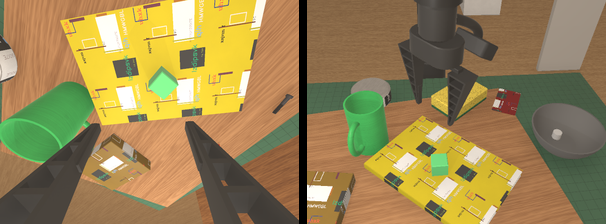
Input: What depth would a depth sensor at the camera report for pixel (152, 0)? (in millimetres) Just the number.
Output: 171
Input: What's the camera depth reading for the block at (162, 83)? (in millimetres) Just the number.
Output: 183
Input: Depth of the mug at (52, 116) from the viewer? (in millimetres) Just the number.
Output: 160
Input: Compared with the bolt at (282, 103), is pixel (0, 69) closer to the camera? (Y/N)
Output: Y
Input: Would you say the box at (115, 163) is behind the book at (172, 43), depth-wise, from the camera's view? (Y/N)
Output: Y
